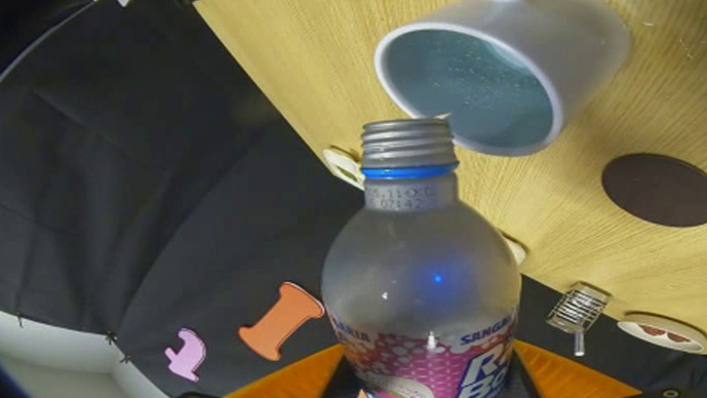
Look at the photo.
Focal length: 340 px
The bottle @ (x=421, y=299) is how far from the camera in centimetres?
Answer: 8.2 centimeters
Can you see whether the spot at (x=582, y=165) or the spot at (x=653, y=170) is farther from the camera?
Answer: the spot at (x=582, y=165)
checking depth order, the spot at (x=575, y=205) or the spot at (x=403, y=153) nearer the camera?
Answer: the spot at (x=403, y=153)
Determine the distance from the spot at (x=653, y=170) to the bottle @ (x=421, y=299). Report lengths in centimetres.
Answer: 16.6 centimeters
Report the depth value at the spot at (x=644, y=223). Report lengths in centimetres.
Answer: 17.1 centimeters
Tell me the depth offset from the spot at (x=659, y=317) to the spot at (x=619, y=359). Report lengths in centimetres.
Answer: 21.1 centimeters
